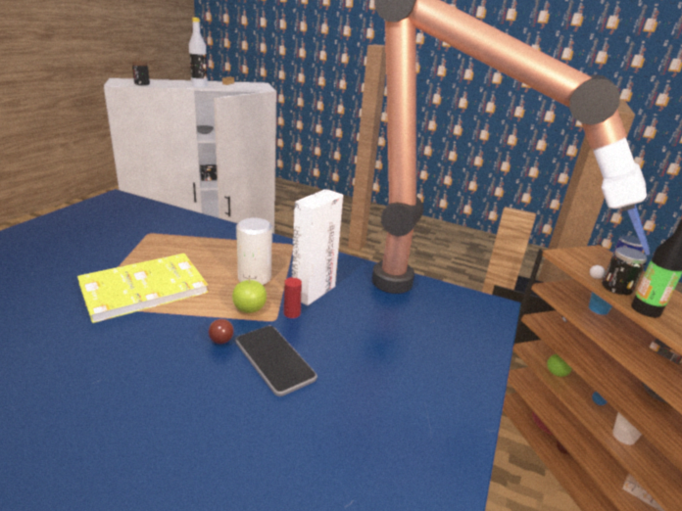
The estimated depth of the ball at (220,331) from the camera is 72.6 cm.
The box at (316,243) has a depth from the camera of 81.6 cm.
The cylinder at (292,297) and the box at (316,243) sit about 10.4 cm from each other.
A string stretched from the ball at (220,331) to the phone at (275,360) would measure 9.9 cm.
